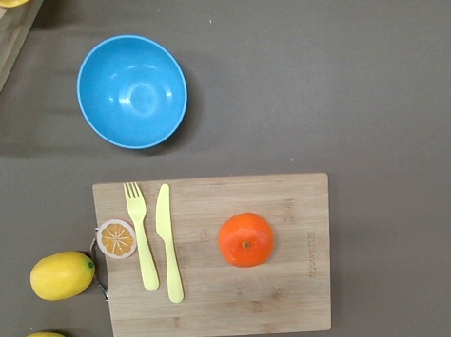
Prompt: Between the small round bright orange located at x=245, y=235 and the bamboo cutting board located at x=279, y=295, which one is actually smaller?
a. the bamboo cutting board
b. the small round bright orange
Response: b.

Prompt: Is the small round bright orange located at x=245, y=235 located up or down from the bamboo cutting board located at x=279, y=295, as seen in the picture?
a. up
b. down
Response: a.

